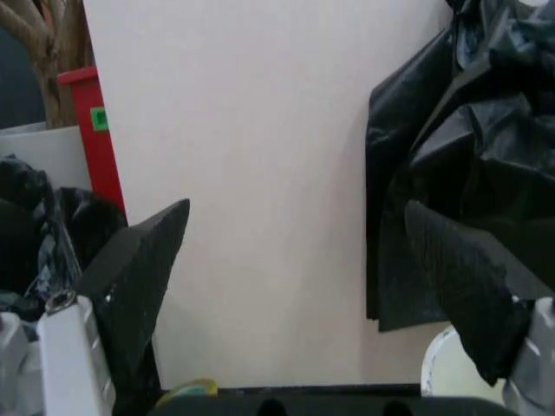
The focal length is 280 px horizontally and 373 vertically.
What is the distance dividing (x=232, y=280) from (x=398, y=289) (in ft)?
1.008

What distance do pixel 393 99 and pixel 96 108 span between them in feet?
2.068

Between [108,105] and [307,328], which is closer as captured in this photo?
[108,105]

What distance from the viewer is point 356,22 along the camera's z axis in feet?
1.426

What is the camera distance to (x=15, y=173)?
26.00 inches

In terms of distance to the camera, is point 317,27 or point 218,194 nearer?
point 317,27

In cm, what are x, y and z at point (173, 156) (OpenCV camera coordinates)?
(-18.8, -7.1, 50.5)

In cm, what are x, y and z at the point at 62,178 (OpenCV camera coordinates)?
(-55.6, -5.9, 71.8)

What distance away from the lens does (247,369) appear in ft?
2.006

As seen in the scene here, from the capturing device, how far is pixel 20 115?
89.2 cm

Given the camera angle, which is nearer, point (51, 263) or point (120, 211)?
point (51, 263)

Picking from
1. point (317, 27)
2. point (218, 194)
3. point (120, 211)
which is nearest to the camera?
point (317, 27)

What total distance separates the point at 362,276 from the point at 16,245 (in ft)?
2.334

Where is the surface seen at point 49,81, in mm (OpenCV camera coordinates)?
(-658, -276, 800)

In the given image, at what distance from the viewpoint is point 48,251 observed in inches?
21.56

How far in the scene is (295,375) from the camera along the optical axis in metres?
0.608

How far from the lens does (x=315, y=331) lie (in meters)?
0.577

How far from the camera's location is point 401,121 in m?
0.421

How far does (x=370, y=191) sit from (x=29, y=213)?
0.738 metres

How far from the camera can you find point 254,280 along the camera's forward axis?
55.7cm

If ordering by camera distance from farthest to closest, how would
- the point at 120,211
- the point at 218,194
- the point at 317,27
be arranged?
the point at 120,211
the point at 218,194
the point at 317,27

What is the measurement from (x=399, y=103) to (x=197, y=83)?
324 millimetres

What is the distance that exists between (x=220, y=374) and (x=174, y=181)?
33.6cm
